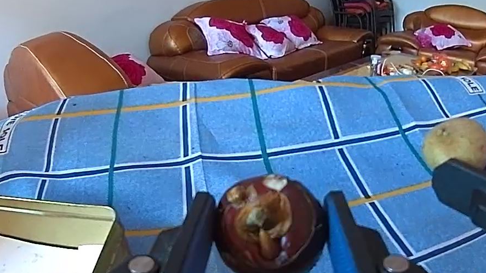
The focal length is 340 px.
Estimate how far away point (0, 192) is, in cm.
26.9
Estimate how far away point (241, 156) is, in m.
0.329
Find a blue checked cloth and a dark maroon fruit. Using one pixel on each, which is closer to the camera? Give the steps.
Blue checked cloth: at (136, 151), depth ≈ 32.4 cm
Dark maroon fruit: at (270, 234), depth ≈ 10.1 cm
Compare the depths: 10.1 < 32.4
Closer to the camera: dark maroon fruit
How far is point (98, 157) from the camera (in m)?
0.313
